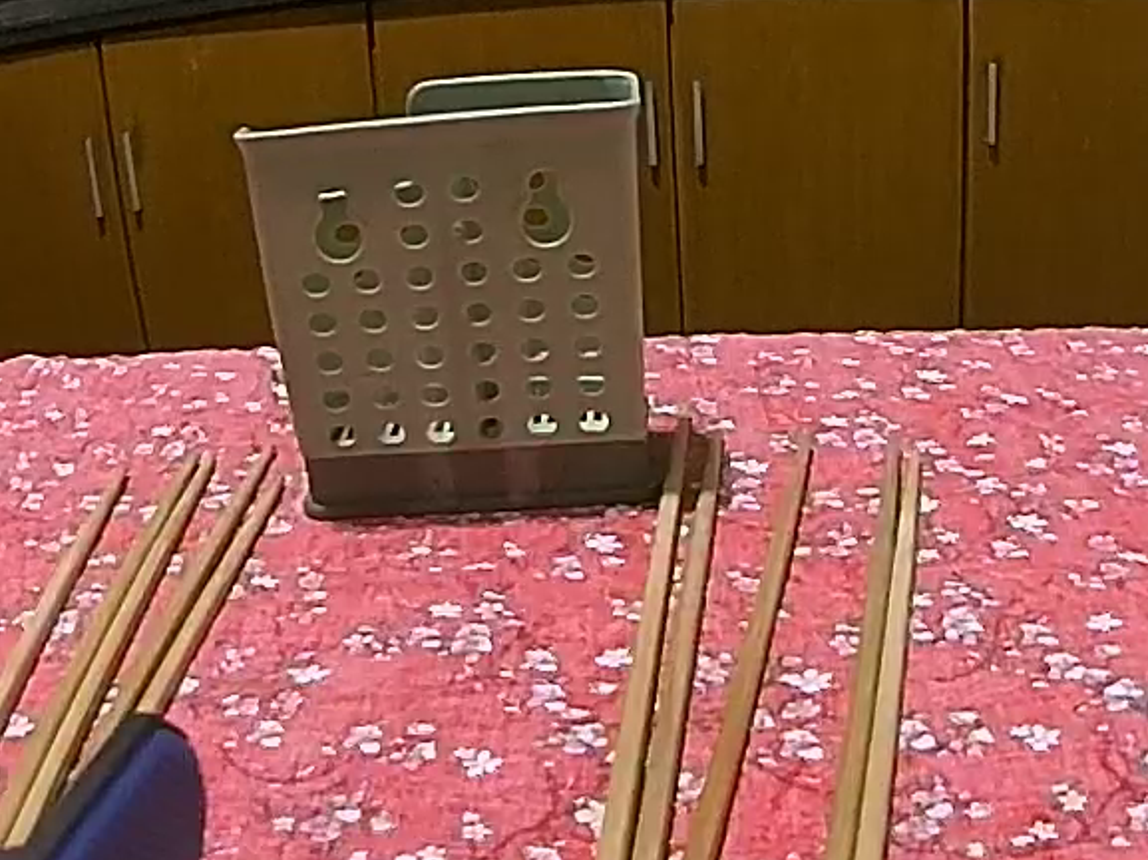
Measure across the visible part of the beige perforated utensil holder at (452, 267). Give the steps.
Real size ≈ 12.7 cm
Edges: (269, 307), (641, 285)
Apparent size = √((641 - 269)² + (307 - 285)²) = 373 px
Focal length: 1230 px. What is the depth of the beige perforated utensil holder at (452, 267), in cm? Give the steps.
Depth = focal length × real size / apparent size = 1230 × 12.7 / 373 = 41.9 cm
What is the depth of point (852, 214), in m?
1.580
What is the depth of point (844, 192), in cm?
156.9
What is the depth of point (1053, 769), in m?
0.292
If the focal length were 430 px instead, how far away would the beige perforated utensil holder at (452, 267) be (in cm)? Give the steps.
Depth = focal length × real size / apparent size = 430 × 12.7 / 373 = 14.6 cm
